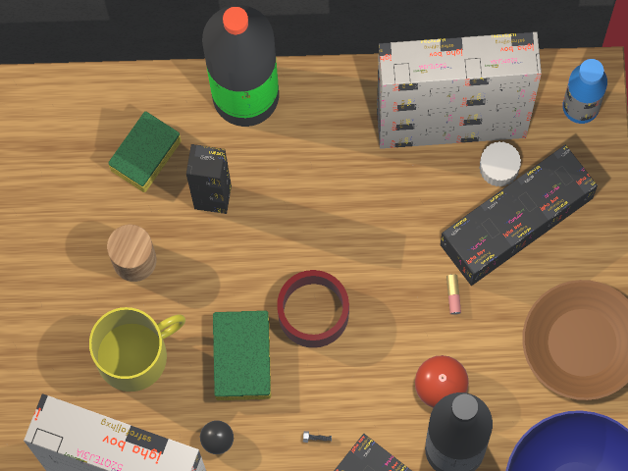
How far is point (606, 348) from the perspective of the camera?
3.33m

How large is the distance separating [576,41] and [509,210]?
544 mm

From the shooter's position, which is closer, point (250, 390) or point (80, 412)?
point (80, 412)

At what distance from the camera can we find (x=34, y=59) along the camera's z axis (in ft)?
12.42

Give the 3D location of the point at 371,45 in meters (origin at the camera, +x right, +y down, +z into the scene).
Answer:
(0.083, -0.274, 3.763)

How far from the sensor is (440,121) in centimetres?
329.2

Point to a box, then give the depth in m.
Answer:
(209, 179), 3.217 m

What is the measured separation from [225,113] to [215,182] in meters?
0.17

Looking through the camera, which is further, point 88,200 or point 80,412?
point 88,200

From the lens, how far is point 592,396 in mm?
3293

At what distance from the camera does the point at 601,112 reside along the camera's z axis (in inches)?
134.07

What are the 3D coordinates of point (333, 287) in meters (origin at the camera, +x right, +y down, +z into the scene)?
(0.024, 0.066, 3.328)

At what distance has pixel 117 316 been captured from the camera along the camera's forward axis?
129.50 inches

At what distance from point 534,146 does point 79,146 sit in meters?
0.59

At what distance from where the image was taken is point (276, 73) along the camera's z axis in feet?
10.84

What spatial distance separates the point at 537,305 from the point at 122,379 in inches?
21.12

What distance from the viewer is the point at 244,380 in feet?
10.81
